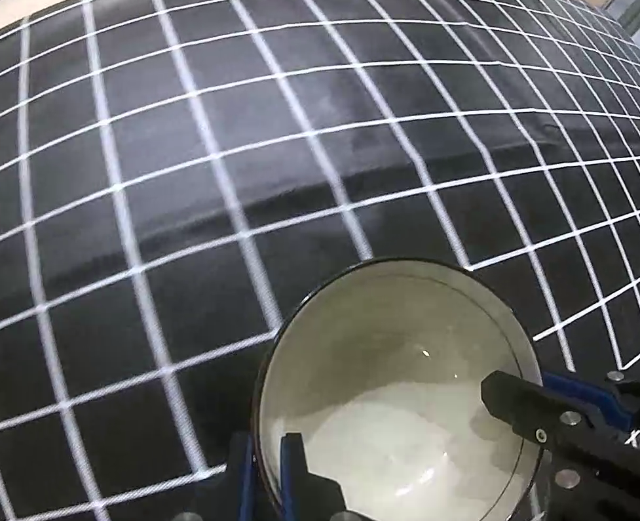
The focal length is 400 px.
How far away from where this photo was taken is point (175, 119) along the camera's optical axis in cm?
20.1

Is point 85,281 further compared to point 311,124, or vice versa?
point 311,124

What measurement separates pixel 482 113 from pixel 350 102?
0.095 meters

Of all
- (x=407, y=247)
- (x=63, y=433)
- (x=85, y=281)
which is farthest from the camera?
(x=407, y=247)

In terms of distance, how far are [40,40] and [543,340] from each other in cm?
38.6

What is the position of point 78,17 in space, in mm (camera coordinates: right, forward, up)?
(-167, 224, 197)

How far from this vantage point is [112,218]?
17.6 cm

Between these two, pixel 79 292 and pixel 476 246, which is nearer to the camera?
pixel 79 292

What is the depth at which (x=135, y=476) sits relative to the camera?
0.456ft

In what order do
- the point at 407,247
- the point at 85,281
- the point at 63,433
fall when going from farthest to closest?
the point at 407,247
the point at 85,281
the point at 63,433

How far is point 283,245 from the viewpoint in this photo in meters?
0.187

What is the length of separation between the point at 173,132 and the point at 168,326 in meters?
0.104

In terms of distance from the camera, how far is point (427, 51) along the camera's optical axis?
10.18 inches

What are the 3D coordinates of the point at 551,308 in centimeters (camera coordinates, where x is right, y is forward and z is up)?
(13.7, 20.7, -2.1)

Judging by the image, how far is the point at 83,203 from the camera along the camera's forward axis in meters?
0.176

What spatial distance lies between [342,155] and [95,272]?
0.450 ft

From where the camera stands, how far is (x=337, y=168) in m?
0.207

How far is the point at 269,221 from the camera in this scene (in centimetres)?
19.0

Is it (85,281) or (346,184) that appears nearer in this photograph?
(85,281)

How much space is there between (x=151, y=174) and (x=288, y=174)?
0.069 metres

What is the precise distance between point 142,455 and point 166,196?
0.398 feet

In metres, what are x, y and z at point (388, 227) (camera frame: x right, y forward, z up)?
(0.034, 0.201, 0.017)

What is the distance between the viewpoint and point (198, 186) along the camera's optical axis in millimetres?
190
